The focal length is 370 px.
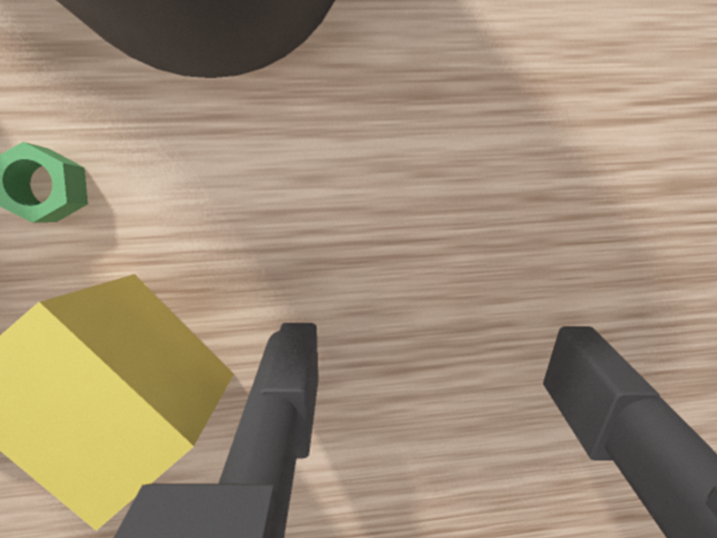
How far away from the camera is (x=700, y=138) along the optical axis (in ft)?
0.43

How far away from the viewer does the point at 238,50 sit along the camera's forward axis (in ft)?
0.33

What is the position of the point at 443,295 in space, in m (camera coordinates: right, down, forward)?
(0.030, 0.009, 0.131)

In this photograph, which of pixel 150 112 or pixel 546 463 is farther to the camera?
pixel 546 463

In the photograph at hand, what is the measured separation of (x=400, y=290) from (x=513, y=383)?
0.06 m

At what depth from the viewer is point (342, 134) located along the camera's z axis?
4.73 inches

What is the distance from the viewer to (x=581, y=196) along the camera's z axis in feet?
0.43

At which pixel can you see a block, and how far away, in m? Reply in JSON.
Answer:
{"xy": [100, 394], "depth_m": 0.083}

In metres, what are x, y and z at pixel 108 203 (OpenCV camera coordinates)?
(-0.078, -0.020, 0.116)

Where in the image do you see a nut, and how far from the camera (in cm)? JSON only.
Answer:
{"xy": [17, 183], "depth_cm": 10.8}

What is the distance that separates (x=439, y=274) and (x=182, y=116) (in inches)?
3.82

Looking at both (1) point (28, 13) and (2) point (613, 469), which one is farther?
(2) point (613, 469)

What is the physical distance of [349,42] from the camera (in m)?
0.12

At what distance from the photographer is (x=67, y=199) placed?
0.11 meters

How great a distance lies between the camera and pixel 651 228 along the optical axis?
0.443ft

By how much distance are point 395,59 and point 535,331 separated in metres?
0.10

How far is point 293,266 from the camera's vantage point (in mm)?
124

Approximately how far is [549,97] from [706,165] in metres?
0.07
